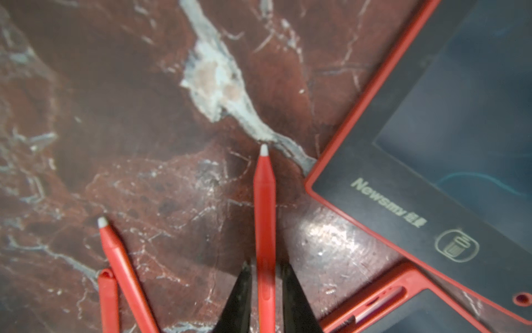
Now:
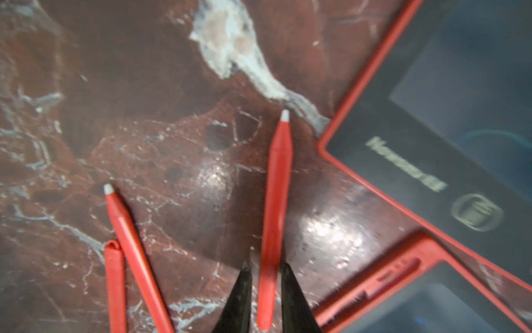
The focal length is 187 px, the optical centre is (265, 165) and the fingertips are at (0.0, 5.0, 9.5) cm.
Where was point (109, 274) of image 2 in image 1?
[103, 300]
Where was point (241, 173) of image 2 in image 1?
[232, 207]
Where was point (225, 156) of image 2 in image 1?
[216, 192]
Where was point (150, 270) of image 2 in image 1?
[144, 296]
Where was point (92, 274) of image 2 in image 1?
[86, 299]
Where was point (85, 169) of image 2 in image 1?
[79, 203]
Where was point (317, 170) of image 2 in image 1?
[305, 205]
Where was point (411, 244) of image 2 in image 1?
[397, 274]
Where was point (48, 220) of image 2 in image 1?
[42, 249]
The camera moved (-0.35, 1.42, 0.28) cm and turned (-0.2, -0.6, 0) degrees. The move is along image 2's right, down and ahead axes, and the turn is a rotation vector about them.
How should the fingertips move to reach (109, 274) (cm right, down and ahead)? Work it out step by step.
Match in image 1: (103, 300)
Lens distortion: small, but non-square pixels can throw off triangulation
Estimated depth ≈ 9.9 cm
Right of the camera ≈ -8.4 cm
Down from the camera ≈ 5.4 cm
From the fingertips = (right, down, depth) − fingertips = (-8.4, 5.4, 9.9) − (0.0, 5.0, 9.5) = (-8.4, 0.4, 0.4) cm
Between the fingers? no
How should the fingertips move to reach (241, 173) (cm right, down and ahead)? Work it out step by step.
Match in image 1: (232, 207)
Lens distortion: small
Corrected for the turn = (232, 207) rotated by (0.2, 0.6, 0) degrees = (234, 206)
Shift in y = 206 − 173 = 33 px
Pixels from centre = 206 − 165 = 41 px
Depth = (focal length × move down − pixels from centre × move ahead) ÷ shift = (187 × 1.42 − 41 × 0.28) ÷ 33 = (265.54 − 11.48) ÷ 33 = 254.06 ÷ 33 = 7.7 cm
Right of the camera = (x − centre x) × depth ÷ focal length = (241 − 265) × 7.7 ÷ 187 = -1.0 cm
Down from the camera = (y − centre y) × depth ÷ focal length = (173 − 165) × 7.7 ÷ 187 = 0.3 cm
From the fingertips = (right, down, depth) − fingertips = (-1.0, 0.3, 7.7) − (0.0, 5.0, 9.5) = (-1.0, -4.7, -1.8) cm
Between the fingers? no
